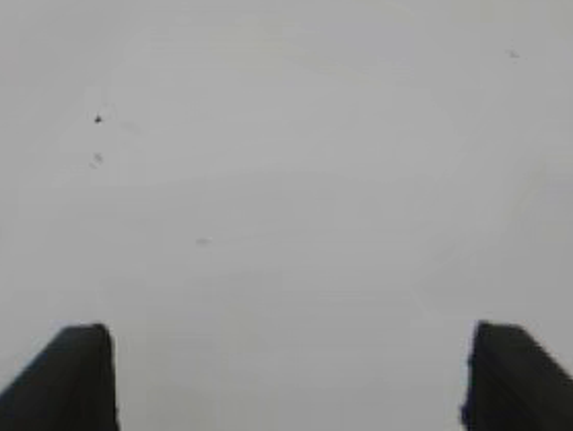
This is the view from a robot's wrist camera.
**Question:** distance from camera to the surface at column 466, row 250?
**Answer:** 39.2 centimetres

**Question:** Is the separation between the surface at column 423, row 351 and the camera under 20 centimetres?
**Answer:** no

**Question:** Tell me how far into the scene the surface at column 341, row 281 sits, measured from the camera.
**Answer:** 38.9 centimetres

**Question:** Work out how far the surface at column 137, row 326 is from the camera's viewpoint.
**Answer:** 38.6 centimetres

